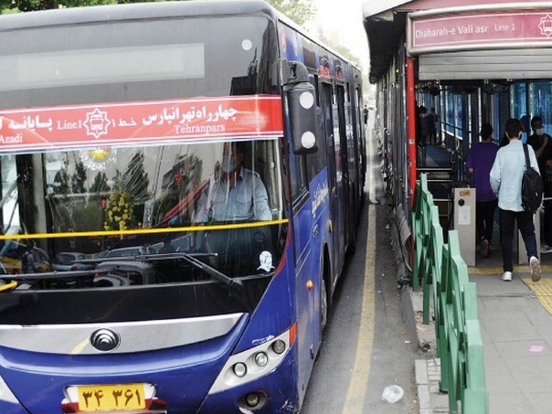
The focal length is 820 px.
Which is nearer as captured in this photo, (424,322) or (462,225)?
(424,322)

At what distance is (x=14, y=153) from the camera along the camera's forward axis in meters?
5.01

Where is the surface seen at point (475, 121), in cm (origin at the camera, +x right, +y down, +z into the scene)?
(416, -179, 1675)

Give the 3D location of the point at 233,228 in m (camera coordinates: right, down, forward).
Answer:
(-0.26, 0.13, 5.02)

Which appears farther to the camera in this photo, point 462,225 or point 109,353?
point 462,225

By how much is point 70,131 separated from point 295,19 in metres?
39.7

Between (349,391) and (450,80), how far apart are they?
830 centimetres

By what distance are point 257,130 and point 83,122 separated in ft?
3.43

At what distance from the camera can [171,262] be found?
4935 millimetres

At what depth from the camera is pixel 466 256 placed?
10.3 m

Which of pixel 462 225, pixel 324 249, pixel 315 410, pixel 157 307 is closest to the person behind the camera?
pixel 157 307

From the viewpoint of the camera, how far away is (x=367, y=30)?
448 inches

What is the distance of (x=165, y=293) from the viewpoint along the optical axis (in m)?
4.93

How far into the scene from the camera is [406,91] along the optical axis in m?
10.4

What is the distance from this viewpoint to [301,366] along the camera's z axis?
5.54m

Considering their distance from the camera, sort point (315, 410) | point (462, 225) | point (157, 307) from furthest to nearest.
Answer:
1. point (462, 225)
2. point (315, 410)
3. point (157, 307)

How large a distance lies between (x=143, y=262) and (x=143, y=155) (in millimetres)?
642

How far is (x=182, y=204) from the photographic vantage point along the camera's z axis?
496cm

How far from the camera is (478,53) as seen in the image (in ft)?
33.1

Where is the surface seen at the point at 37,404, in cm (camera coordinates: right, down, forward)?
(-144, 119, 508)

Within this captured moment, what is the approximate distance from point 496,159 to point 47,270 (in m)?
6.08

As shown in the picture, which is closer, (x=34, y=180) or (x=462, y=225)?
(x=34, y=180)

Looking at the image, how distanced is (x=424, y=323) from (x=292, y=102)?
3.45 meters
